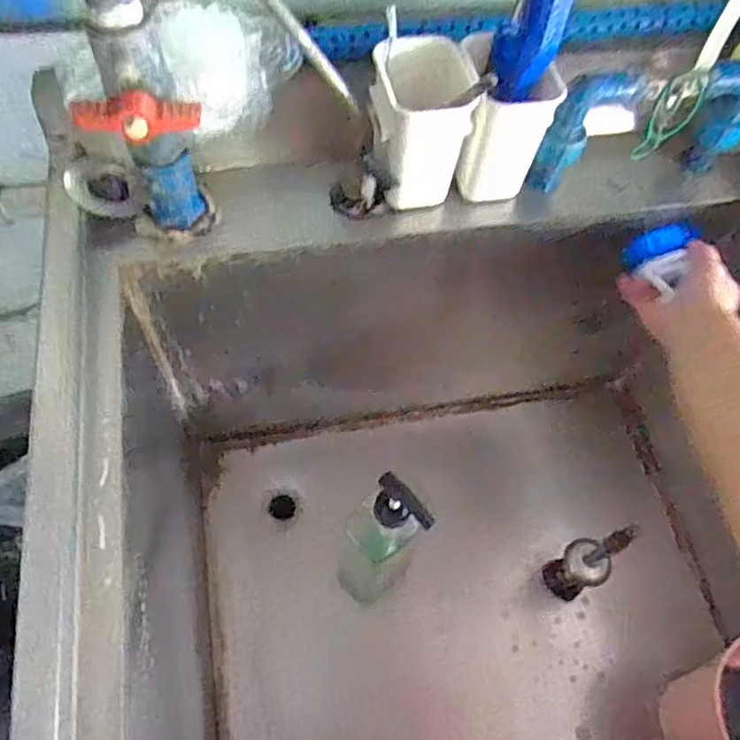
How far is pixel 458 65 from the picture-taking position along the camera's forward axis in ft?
1.737

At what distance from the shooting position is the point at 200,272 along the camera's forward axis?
572mm

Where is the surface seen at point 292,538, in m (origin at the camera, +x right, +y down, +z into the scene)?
(-0.103, 0.223, 0.856)

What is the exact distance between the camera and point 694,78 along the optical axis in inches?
21.03

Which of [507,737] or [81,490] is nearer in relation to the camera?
[81,490]

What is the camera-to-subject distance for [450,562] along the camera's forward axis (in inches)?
33.15

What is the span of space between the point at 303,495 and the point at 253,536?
8.6 cm

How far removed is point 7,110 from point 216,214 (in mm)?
235

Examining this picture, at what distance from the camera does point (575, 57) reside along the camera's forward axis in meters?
0.633

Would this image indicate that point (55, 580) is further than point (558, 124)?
No

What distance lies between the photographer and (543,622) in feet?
2.694

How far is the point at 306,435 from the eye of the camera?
914mm

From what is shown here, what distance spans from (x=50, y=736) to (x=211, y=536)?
0.473m

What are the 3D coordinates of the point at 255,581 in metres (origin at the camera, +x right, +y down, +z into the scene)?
(-0.145, 0.268, 0.818)

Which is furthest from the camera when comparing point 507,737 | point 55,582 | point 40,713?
point 507,737

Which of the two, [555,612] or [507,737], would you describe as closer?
[507,737]

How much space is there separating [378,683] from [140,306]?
0.532 m

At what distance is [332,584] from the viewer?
836mm

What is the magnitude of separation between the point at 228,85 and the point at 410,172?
0.528 ft

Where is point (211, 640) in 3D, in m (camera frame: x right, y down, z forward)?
(-0.187, 0.320, 0.765)

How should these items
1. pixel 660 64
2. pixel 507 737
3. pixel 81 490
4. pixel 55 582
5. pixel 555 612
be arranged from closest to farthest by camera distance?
pixel 55 582 < pixel 81 490 < pixel 660 64 < pixel 507 737 < pixel 555 612

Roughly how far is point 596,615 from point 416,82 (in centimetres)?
67.9

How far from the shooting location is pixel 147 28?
1.457 ft
